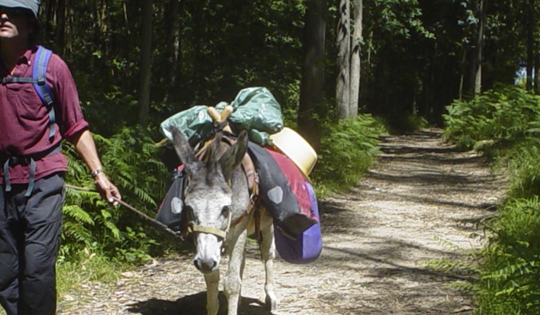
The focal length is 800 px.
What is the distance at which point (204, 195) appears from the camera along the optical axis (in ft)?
17.6

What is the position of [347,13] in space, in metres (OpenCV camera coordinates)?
(2.22, -4.14, 22.91)

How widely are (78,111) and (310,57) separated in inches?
373

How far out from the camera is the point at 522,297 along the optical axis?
4903 mm

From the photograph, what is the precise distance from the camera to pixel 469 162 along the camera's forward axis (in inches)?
836

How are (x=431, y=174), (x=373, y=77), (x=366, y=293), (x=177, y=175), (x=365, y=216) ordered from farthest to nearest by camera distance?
(x=373, y=77)
(x=431, y=174)
(x=365, y=216)
(x=366, y=293)
(x=177, y=175)

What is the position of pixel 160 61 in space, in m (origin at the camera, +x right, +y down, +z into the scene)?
(-3.37, -2.96, 24.53)

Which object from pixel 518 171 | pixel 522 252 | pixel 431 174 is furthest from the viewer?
pixel 431 174

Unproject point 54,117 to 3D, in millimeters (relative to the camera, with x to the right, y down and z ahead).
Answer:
(-1363, -256, 5034)

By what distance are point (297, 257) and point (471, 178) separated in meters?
11.6

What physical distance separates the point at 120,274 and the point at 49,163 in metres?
3.41

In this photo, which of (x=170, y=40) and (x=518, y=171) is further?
(x=170, y=40)

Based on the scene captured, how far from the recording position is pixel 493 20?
41.3 m

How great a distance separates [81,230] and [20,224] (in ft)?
10.9

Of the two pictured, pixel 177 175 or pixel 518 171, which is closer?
pixel 177 175

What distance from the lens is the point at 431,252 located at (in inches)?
372

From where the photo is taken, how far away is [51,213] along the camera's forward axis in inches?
194

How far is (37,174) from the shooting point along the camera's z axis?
192 inches

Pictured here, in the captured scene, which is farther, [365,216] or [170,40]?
[170,40]

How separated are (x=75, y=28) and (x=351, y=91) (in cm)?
922

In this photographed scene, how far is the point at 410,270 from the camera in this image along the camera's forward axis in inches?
335

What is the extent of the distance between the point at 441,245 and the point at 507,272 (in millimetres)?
3711

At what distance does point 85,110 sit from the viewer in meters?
10.8
